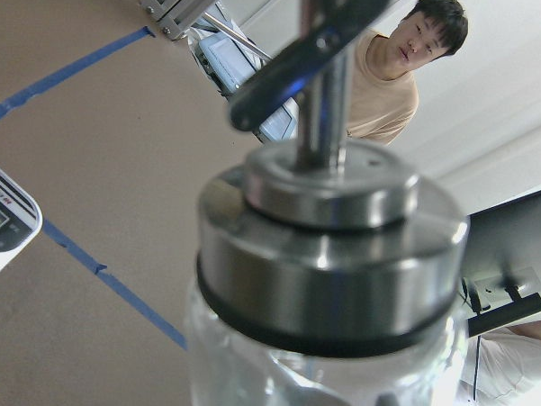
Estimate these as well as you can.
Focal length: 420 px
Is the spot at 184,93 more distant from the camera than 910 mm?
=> nope
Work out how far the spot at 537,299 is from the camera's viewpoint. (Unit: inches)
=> 35.7 in
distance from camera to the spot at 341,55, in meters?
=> 0.190 m
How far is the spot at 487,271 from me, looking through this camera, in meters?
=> 0.928 m
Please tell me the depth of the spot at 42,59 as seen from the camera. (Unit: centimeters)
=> 37.1 cm
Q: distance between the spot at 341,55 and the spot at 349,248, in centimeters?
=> 9.2 cm
